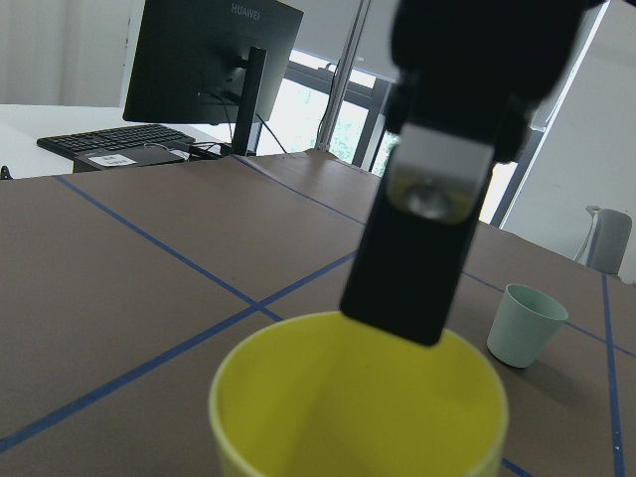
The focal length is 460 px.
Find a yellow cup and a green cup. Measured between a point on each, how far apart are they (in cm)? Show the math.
Yellow cup: pixel (323, 395), depth ≈ 13.7 cm
Green cup: pixel (529, 318), depth ≈ 53.7 cm
Offset in the image plane ≈ 24.8 cm
Depth offset = 53.7 − 13.7 = 40.0 cm
Distance = √(offset in the image plane² + depth offset²) = √(24.8² + 40.0²) = 47.1 cm
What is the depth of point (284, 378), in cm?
12.9
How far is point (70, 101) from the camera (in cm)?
228.9
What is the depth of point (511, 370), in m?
0.566
